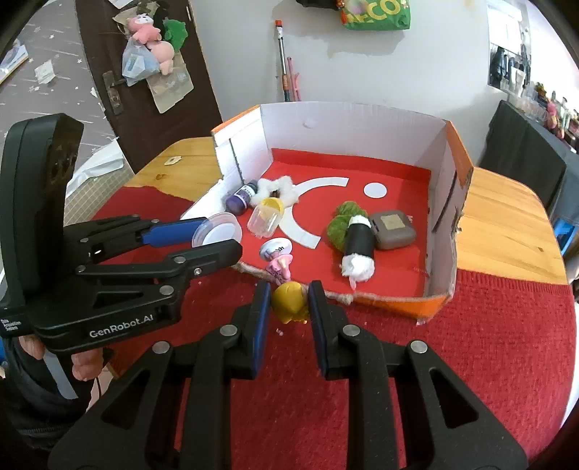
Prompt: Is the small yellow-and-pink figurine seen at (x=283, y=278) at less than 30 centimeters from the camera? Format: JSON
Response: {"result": true}

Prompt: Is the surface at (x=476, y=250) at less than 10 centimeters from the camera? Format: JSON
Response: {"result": false}

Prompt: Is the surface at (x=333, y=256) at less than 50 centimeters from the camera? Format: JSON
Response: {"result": true}

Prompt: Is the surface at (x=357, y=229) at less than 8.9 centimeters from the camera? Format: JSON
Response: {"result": false}

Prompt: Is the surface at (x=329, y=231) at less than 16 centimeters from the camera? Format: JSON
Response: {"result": false}

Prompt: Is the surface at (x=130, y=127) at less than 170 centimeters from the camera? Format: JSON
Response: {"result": true}

